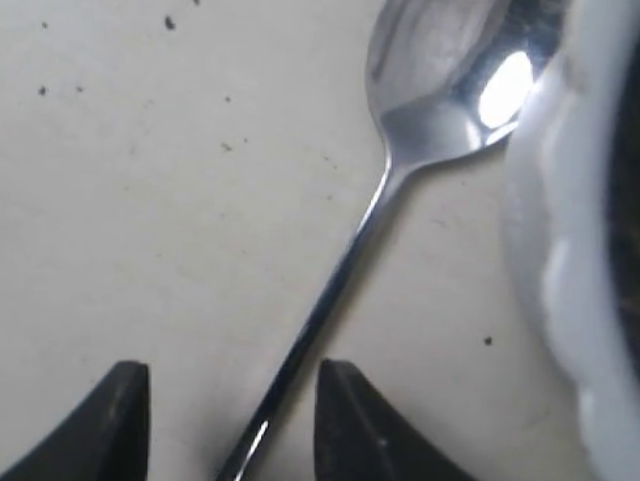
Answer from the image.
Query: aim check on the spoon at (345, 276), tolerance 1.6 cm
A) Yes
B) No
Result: B
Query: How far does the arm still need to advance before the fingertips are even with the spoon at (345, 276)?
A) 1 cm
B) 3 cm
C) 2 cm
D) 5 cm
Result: B
